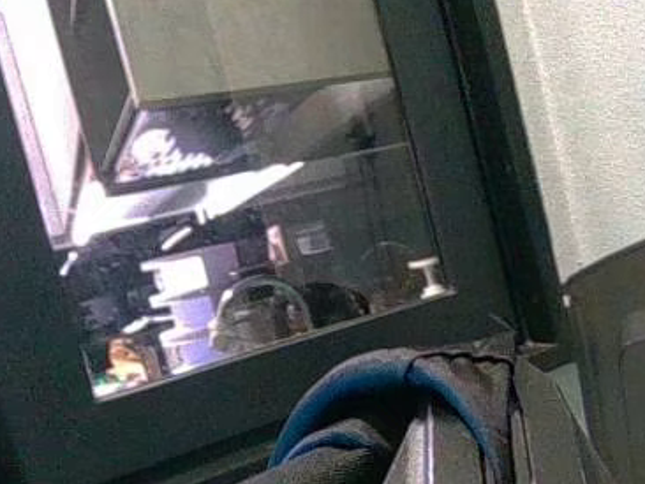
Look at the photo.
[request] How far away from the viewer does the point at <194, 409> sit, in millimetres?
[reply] 629 millimetres or so.
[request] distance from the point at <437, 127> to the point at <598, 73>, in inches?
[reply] About 6.7 inches, straight-line.
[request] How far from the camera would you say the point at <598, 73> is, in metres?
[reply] The depth is 0.676 metres.
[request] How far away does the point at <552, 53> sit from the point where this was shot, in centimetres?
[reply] Approximately 72.6 centimetres.
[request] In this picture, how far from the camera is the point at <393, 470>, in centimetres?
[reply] The point at <393, 470> sits about 8.2 centimetres away.
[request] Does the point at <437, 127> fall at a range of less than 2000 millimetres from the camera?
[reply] Yes
